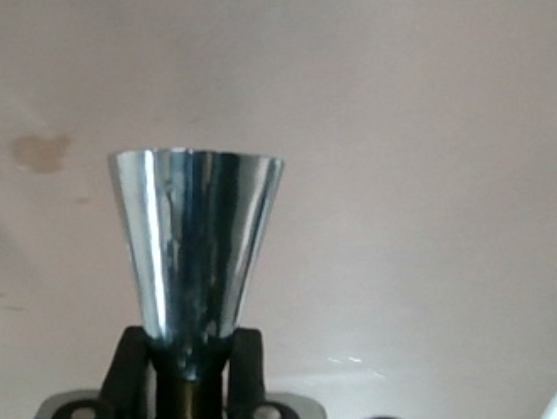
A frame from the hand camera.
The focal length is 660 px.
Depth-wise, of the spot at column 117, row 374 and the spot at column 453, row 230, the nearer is the spot at column 117, row 374.
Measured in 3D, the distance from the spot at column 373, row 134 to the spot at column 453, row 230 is 14.5cm.
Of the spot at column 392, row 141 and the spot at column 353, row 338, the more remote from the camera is the spot at column 353, row 338.
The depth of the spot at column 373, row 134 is 43.8cm.
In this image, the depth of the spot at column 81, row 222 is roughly 50.0cm.
